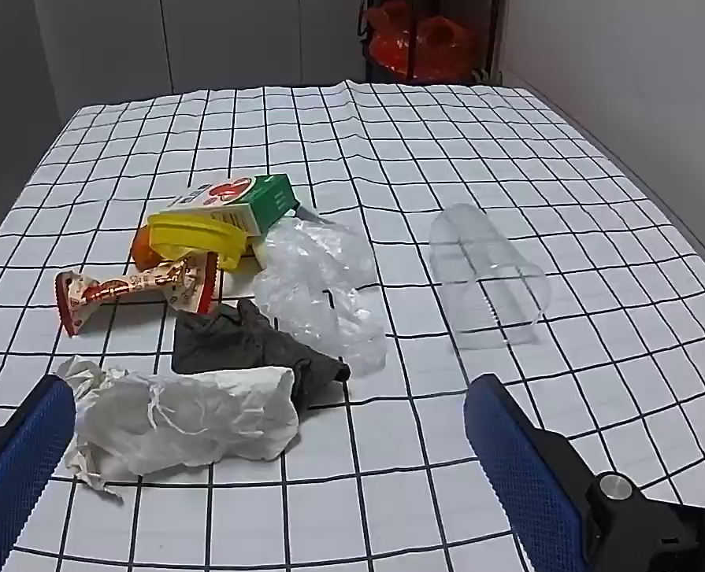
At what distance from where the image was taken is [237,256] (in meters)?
0.331

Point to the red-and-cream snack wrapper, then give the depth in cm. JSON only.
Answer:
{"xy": [130, 285], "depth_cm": 29.1}

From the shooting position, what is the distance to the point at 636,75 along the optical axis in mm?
546

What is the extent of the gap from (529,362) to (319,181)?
255mm

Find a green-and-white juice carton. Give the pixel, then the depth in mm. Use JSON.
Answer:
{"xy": [243, 201], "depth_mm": 321}

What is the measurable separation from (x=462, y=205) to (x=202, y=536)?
348 millimetres

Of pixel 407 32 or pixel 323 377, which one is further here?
pixel 407 32

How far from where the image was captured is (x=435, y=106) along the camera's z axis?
0.608 metres

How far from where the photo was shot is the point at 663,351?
0.318m

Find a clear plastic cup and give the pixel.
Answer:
[488,279]

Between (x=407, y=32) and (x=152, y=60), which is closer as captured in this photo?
(x=407, y=32)

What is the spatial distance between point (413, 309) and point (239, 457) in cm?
15.6

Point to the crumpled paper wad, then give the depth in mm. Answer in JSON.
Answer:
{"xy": [187, 416], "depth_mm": 206}

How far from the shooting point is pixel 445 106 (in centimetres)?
60.8

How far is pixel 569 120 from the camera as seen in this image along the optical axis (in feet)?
2.381

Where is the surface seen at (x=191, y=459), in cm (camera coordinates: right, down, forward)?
(-8.1, 9.2, 23.2)

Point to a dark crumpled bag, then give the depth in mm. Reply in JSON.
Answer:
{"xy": [243, 345], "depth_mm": 257}

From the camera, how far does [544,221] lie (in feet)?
1.408

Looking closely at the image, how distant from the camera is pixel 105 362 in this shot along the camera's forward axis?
28.4 cm

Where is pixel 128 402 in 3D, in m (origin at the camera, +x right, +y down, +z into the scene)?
(-0.101, 0.055, 0.201)

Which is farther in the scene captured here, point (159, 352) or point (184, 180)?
point (184, 180)

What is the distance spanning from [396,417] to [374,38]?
97.1 centimetres
